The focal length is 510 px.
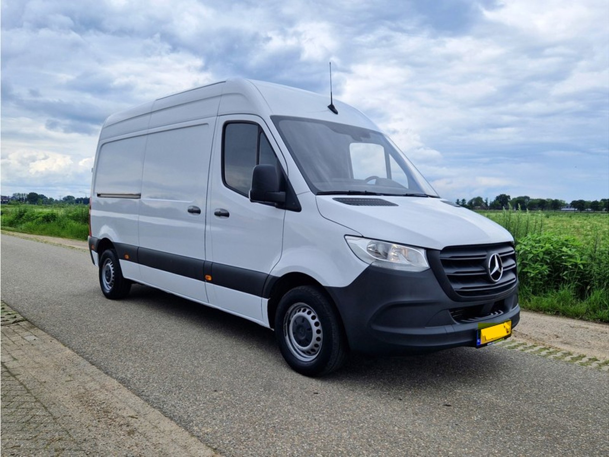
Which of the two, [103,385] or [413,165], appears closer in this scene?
[103,385]

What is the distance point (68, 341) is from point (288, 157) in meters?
3.02

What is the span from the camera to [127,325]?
19.6ft

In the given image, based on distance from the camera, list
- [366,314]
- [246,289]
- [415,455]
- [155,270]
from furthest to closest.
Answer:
[155,270] → [246,289] → [366,314] → [415,455]

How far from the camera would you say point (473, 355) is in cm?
500

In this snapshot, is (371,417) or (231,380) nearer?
(371,417)

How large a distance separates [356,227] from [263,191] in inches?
35.6

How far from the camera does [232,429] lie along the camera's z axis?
10.8 ft

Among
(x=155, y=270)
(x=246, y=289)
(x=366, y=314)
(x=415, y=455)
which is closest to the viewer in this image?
(x=415, y=455)

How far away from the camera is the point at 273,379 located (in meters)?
4.23

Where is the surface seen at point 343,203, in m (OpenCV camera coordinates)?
(0.31, -0.20, 4.10)

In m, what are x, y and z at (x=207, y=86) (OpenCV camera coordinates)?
(-1.06, -1.56, 5.65)

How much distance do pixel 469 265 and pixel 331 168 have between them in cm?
147

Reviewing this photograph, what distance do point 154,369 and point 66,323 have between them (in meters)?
2.23

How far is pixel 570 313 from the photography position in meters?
6.84

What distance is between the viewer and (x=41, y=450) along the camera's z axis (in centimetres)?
302

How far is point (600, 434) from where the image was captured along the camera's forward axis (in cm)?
342

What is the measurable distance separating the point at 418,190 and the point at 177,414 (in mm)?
3075

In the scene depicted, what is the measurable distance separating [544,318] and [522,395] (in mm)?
2989

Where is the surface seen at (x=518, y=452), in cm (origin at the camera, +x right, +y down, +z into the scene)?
(130, 136, 311)

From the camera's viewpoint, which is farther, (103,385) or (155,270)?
(155,270)

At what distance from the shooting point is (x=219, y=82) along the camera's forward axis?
5.47m

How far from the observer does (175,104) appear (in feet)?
20.3
